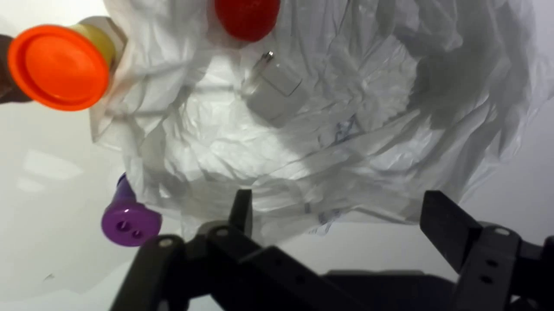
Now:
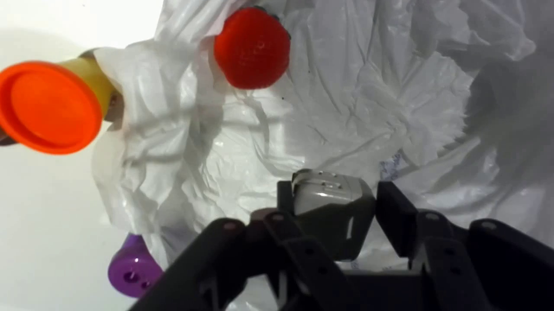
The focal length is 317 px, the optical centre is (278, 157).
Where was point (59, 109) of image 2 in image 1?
[69, 71]
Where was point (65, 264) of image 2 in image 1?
[48, 221]
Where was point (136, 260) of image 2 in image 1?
[126, 210]
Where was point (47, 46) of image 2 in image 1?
[46, 12]
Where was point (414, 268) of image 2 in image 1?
on the gripper
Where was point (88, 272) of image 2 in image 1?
[70, 229]
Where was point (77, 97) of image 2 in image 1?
[87, 60]
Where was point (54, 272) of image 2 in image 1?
[37, 229]
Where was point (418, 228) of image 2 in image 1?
on the gripper
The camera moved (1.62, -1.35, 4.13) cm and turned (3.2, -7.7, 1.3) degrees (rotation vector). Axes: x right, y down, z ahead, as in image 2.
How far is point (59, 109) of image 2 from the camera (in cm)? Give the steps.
Same point in image 1: (69, 71)
Lens distortion: small
Corrected for the turn = (69, 71) rotated by (-3.2, 7.7, -1.3) degrees = (126, 99)
Parallax in x = 126 - 59 = 67 px
Pixels from centre = 126 - 278 = -152 px
Depth = (focal length * move right - pixels from centre * move ahead) / parallax = (317 * 1.62 - (-152) * 4.13) / 67 = (513.54 - (-627.76)) / 67 = 1141.3 / 67 = 17.0 cm
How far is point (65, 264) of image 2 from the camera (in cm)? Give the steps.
Same point in image 1: (48, 221)
Lens distortion: small
Corrected for the turn = (48, 221) rotated by (-3.2, 7.7, -1.3) degrees = (107, 238)
Parallax in x = 107 - 65 = 42 px
Pixels from centre = 107 - 278 = -171 px
Depth = (focal length * move right - pixels from centre * move ahead) / parallax = (317 * 1.62 - (-171) * 4.13) / 42 = (513.54 - (-706.23)) / 42 = 1219.77 / 42 = 29.0 cm
